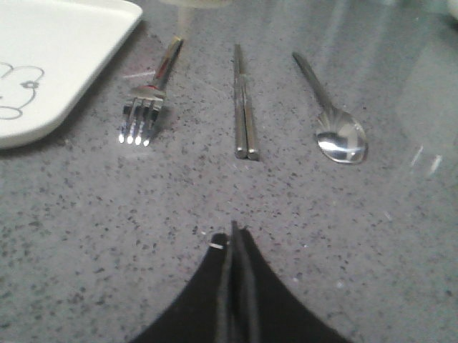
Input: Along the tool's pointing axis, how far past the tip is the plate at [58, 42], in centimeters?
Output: 21.9 centimeters
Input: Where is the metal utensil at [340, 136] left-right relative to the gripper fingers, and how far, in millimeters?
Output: right by 77 millimeters
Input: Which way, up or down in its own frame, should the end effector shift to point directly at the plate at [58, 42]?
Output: up
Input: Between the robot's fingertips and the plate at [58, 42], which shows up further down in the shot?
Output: the robot's fingertips
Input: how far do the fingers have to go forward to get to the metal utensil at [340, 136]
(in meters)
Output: 0.144 meters
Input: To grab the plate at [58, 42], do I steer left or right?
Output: left
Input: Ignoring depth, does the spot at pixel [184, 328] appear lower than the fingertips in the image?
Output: yes
